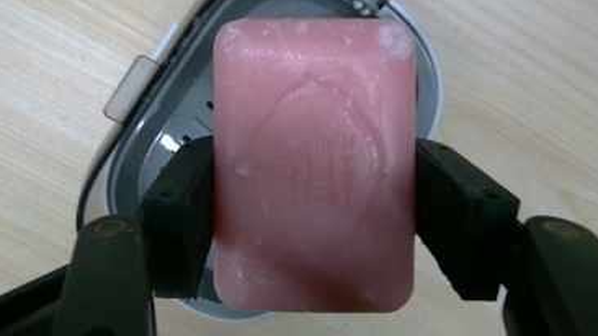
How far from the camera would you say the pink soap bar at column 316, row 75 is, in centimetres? about 8.1 centimetres
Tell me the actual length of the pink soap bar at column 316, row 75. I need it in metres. about 0.070 metres
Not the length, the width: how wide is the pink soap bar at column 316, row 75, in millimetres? about 48 millimetres
